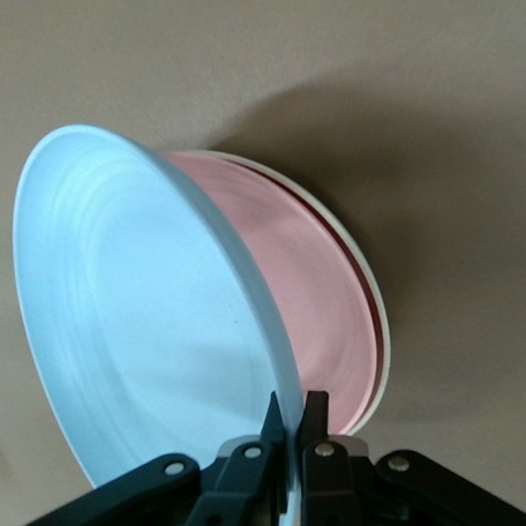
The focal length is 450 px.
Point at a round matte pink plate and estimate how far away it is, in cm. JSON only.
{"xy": [320, 279], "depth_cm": 23.5}
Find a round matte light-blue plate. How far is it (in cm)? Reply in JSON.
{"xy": [160, 348], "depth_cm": 22.1}
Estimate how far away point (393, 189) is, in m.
0.230
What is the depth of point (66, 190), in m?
0.197
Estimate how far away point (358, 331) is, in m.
0.234
